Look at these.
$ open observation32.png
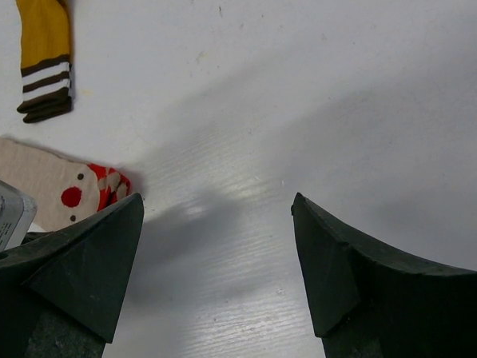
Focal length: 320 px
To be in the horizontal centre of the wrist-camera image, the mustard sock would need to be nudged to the right.
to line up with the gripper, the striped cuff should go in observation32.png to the right.
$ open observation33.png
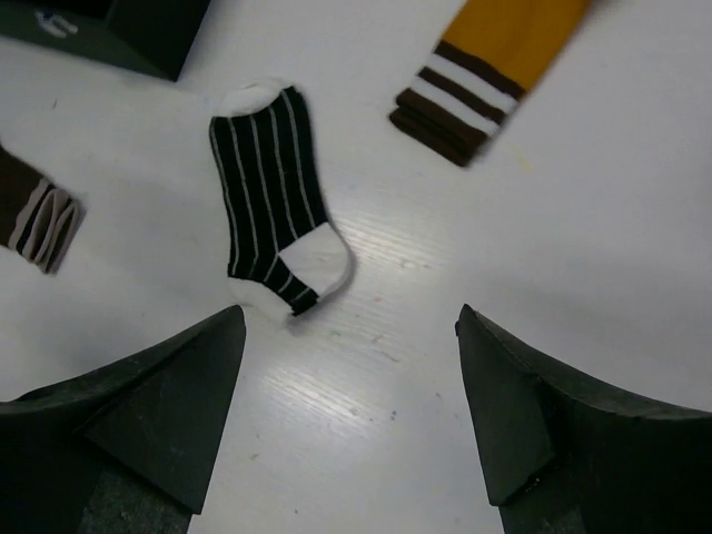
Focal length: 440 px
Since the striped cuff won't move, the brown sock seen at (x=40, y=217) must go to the right in the image to meet it.
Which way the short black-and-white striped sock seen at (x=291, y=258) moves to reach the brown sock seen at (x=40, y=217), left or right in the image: left.
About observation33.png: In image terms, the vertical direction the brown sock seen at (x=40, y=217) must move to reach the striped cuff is up.
